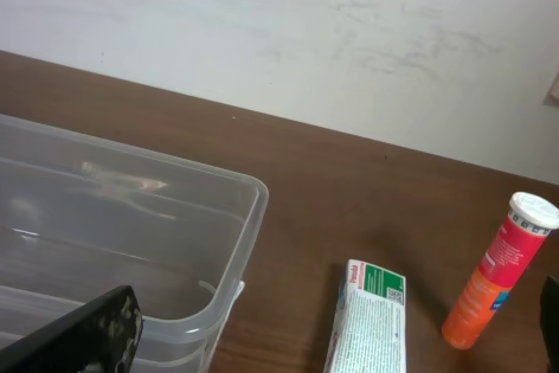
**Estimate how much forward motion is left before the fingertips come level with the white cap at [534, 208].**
It's 146 mm.

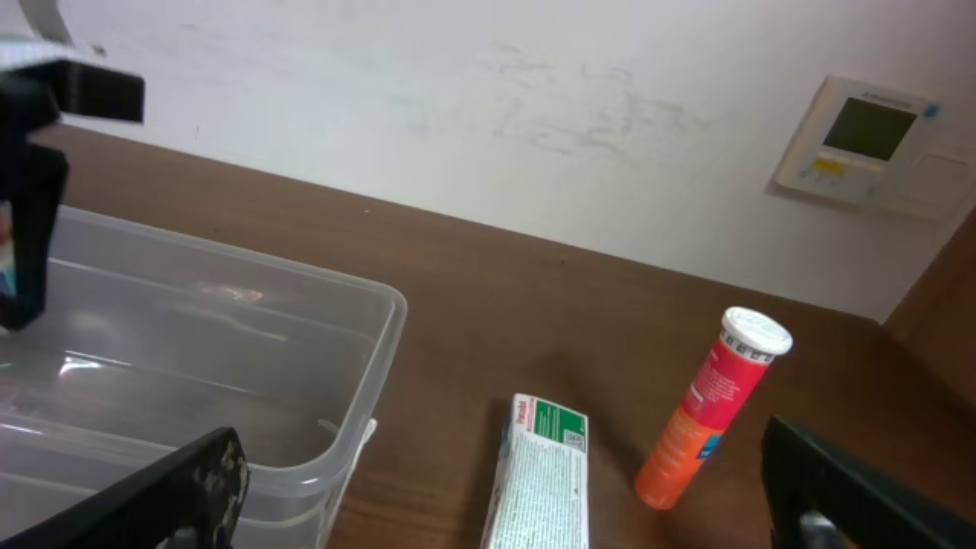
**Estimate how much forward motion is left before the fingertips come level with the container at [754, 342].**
It's 135 mm.

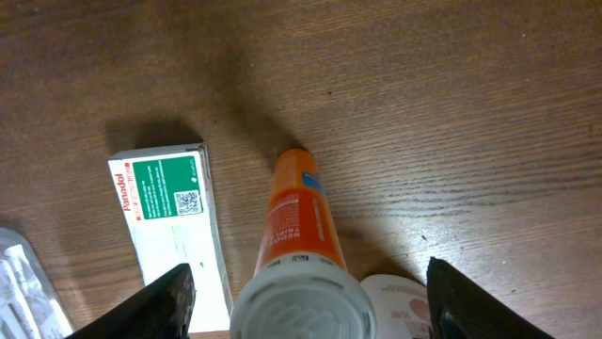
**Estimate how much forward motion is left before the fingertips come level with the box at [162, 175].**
It's 80 mm.

